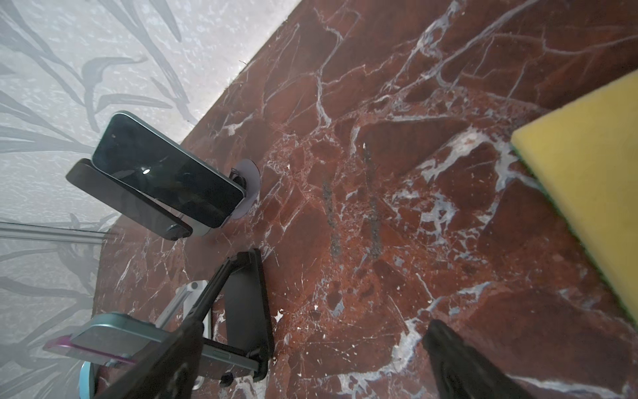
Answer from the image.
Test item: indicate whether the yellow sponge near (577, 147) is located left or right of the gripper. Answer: right
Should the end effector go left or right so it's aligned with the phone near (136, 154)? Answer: left
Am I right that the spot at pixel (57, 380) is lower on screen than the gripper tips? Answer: yes
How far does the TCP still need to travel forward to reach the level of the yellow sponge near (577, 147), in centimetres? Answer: 6.2 centimetres
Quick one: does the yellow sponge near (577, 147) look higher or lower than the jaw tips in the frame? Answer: higher
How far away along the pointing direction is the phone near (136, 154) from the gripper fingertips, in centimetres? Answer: 17.0 centimetres
